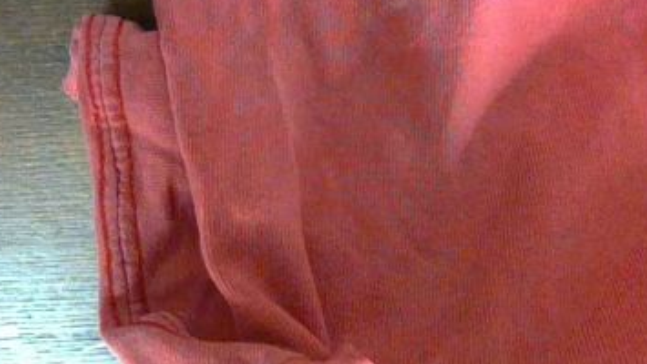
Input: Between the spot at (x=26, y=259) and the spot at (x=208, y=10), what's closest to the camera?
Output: spot at (x=208, y=10)
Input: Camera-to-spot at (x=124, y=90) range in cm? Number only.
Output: 16.6
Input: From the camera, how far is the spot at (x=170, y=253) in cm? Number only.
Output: 17.9
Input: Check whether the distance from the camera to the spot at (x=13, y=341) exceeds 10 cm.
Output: yes
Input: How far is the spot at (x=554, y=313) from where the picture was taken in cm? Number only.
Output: 18.2
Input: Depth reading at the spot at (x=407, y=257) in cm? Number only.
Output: 18.6
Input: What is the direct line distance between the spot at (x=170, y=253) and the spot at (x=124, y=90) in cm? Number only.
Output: 5.0
